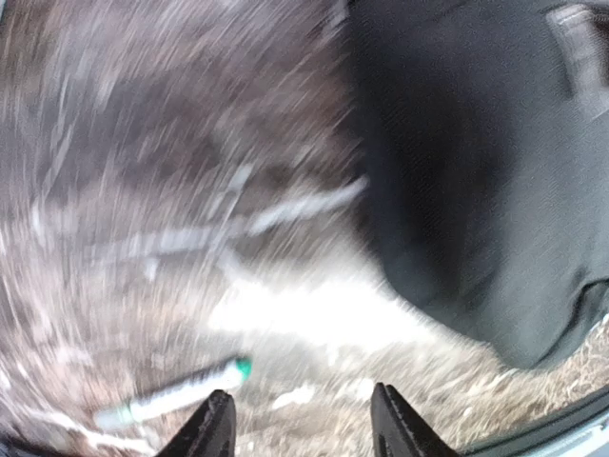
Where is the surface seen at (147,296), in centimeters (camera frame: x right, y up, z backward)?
(-8.6, -3.9, -17.3)

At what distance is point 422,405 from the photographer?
19.4 centimetres

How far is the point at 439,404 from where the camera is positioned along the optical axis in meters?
0.195

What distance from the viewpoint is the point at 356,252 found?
0.174 meters

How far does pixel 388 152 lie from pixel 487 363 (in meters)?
0.165

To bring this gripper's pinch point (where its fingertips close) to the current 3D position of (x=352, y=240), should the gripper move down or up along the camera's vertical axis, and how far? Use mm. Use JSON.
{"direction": "up", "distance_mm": 48}

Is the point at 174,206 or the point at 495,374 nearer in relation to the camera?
the point at 174,206

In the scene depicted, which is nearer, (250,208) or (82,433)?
(250,208)

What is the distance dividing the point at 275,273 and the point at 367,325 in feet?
0.203

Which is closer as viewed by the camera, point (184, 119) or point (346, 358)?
point (184, 119)

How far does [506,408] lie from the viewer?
202mm

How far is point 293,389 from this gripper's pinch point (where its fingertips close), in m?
0.105

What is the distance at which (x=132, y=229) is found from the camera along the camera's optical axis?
167 mm

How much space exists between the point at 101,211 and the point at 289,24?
14.8cm

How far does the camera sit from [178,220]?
0.548 feet

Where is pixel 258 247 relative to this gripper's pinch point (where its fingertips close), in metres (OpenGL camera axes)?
(-0.022, 0.045, -0.079)

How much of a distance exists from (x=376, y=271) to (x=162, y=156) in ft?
0.433

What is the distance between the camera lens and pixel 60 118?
15.4cm

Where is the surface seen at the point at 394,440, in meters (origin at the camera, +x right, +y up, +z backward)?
(0.024, -0.052, -0.067)

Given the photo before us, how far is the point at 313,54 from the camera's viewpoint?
155mm

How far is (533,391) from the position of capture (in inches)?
7.91

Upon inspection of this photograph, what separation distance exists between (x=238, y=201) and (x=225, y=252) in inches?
1.11

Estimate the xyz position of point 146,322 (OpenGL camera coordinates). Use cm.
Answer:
(-9.0, -5.5, -17.6)

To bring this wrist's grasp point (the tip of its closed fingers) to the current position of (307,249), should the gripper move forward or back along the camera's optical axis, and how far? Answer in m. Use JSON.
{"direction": "forward", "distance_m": 0.080}

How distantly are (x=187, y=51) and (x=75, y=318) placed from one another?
0.177 metres
